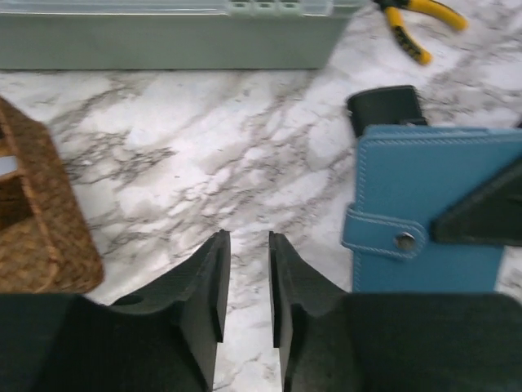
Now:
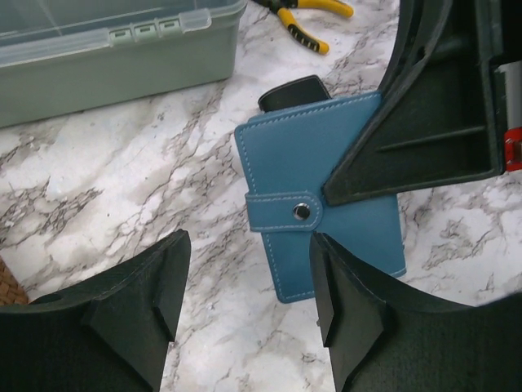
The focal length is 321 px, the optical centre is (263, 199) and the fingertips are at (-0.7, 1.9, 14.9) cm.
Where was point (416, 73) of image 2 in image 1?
out of view
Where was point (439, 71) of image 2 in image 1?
out of view
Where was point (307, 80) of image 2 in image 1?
[402, 89]
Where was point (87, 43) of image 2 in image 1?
[205, 7]
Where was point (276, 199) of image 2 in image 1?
[380, 222]
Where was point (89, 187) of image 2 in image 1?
[165, 145]
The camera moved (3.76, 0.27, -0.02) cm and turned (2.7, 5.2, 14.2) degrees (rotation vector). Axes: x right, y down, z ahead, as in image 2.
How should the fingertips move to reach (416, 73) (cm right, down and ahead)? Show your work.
Match in image 1: out of view, so can't triangulate
Depth ~ 14.5 cm
Right of the camera = (x - centre x) * depth / focal length = (416 - 263) * 14.5 / 321 = 6.9 cm
Down from the camera = (y - centre y) * depth / focal length = (73 - 199) * 14.5 / 321 = -5.7 cm
Offset = (right, down, depth) - fingertips = (6.9, -5.7, 14.5) - (-0.7, 1.9, 14.9) = (7.6, -7.6, -0.4) cm
Is that point where the fingertips would close? no
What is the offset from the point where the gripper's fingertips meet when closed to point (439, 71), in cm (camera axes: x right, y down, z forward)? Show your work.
Match in image 1: out of view, so can't triangulate
Depth ~ 15.1 cm
Right of the camera = (x - centre x) * depth / focal length = (439 - 263) * 15.1 / 321 = 8.3 cm
Down from the camera = (y - centre y) * depth / focal length = (71 - 199) * 15.1 / 321 = -6.0 cm
Offset = (right, down, depth) - fingertips = (8.3, -6.0, 15.1) - (-0.7, 1.9, 14.9) = (9.0, -7.9, 0.2) cm
Is that point where the fingertips would close? no
